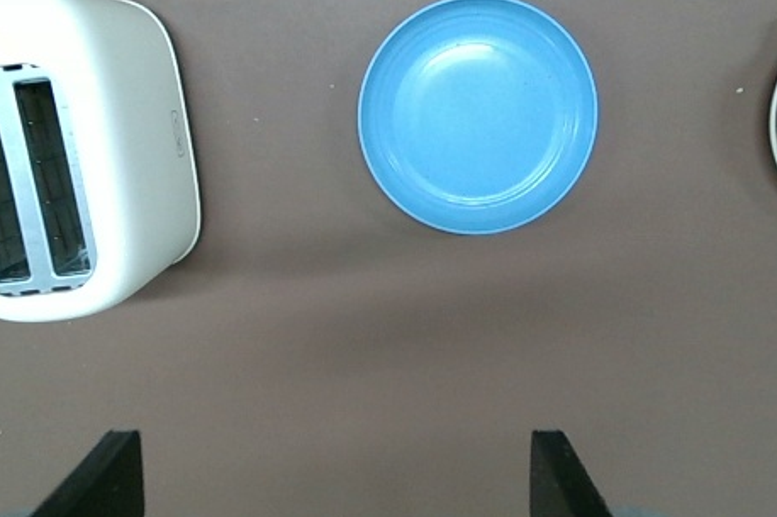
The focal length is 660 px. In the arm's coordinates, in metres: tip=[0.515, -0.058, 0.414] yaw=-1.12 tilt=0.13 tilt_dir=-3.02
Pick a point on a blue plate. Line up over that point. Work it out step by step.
Blue plate: at (479, 95)
Going straight down, the gripper lands at: (388, 166)
Offset right in the image ≈ 0.079 m
Offset up in the image ≈ 0.057 m
Image right, in the arm's axes = (cos(yaw), sin(yaw)) = (cos(-1.12), sin(-1.12)) = (0.436, -0.900)
Image up, in the arm's axes = (-sin(yaw), cos(yaw)) = (0.900, 0.436)
Move = offset right · image right + offset up · image up = 0.079 · (0.436, -0.900) + 0.057 · (0.900, 0.436) = (0.086, -0.046) m
New position = tip + move = (0.515, -0.058) + (0.086, -0.046) = (0.601, -0.104) m
Length of the move = √(0.086² + (-0.046)²) = 0.098 m
Already lined up (within 0.02 m)? 0.098 ≥ 0.02, so no
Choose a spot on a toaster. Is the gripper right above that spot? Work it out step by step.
Toaster: at (48, 107)
Going straight down, the gripper lands at: (388, 166)
Offset right in the image ≈ -0.221 m
Offset up in the image ≈ 0.065 m
Image right, in the arm's axes = (cos(yaw), sin(yaw)) = (cos(-1.12), sin(-1.12)) = (0.436, -0.900)
Image up, in the arm's axes = (-sin(yaw), cos(yaw)) = (0.900, 0.436)
Move = offset right · image right + offset up · image up = -0.221 · (0.436, -0.900) + 0.065 · (0.900, 0.436) = (-0.038, 0.227) m
New position = tip + move = (0.515, -0.058) + (-0.038, 0.227) = (0.477, 0.169) m
Length of the move = √((-0.038)² + 0.227²) = 0.230 m
Lined up (within 0.02 m)? 0.230 ≥ 0.02, so no
